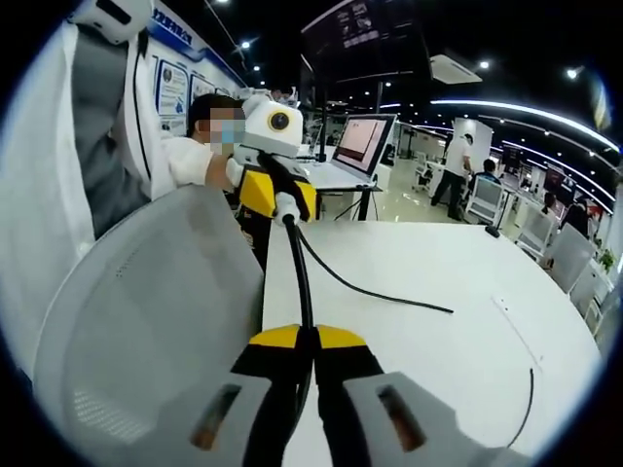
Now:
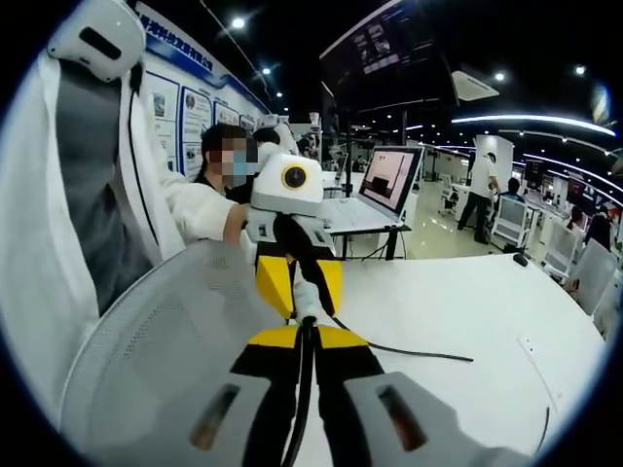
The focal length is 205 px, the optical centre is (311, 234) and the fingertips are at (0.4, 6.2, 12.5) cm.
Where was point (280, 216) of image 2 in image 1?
[263, 154]
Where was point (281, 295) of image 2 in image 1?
[265, 195]
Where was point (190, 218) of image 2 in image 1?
[176, 165]
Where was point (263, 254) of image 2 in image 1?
[250, 170]
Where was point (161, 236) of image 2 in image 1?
[151, 178]
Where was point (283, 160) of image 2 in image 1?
[270, 105]
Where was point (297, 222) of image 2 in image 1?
[276, 160]
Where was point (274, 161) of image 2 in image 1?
[262, 106]
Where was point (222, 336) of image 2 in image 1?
[205, 273]
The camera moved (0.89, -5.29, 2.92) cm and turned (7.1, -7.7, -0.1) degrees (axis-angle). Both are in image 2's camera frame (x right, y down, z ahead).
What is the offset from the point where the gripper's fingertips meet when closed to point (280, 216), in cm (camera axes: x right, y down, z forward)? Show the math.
In image 1: (263, 154)
Lens distortion: too large to triangulate
Estimated depth ≈ 22.7 cm
Right of the camera = (x - centre x) * depth / focal length = (280 - 311) * 22.7 / 205 = -3.4 cm
Down from the camera = (y - centre y) * depth / focal length = (216 - 234) * 22.7 / 205 = -2.0 cm
From the fingertips = (right, down, depth) - fingertips = (-3.4, -2.0, 22.7) - (0.4, 6.2, 12.5) = (-3.8, -8.2, 10.2) cm
Between the fingers? no
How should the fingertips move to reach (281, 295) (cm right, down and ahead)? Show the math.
In image 1: (265, 195)
Lens distortion: small
Corrected for the turn = (265, 195) rotated by (-7.1, 7.7, 0.1) degrees = (294, 221)
Disparity in y = 221 - 295 = -74 px
Pixels from centre = 221 - 234 = -13 px
Depth = (focal length * move down - pixels from centre * move ahead) / disparity = (205 * (-5.29) - (-13) * 2.92) / (-74) = (-1084.45 - (-37.96)) / (-74) = -1046.49 / (-74) = 14.1 cm
Right of the camera ≈ -2.1 cm
Down from the camera ≈ 4.4 cm
From the fingertips = (right, down, depth) - fingertips = (-2.1, 4.4, 14.1) - (0.4, 6.2, 12.5) = (-2.5, -1.8, 1.6) cm
Between the fingers? no
